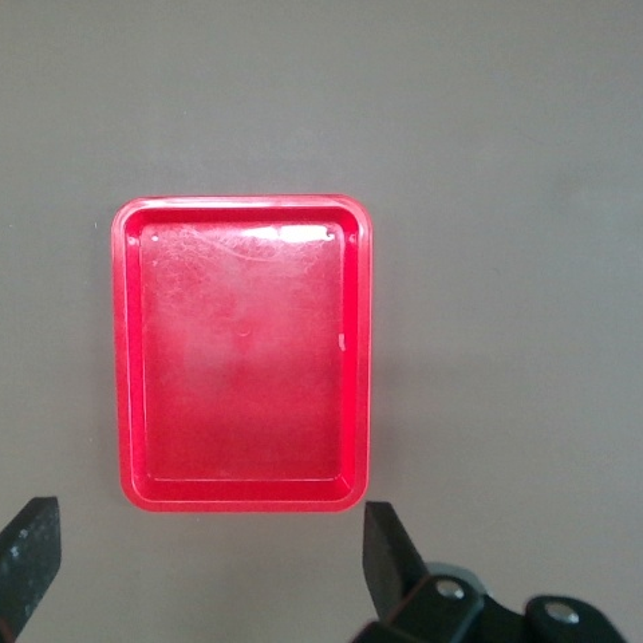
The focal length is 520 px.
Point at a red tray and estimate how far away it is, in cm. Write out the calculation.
Position in the image: (243, 291)
Opposite edges: (241, 197), (241, 511)
Size in pixels = 511 − 197 = 314 px
Physical size ≈ 33.3 cm
Distance = focal length × physical size / size in pixels = 520 × 33.3 / 314 = 55.1 cm
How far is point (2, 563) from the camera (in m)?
0.12
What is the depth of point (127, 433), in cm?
55.3
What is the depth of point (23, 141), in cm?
55.2
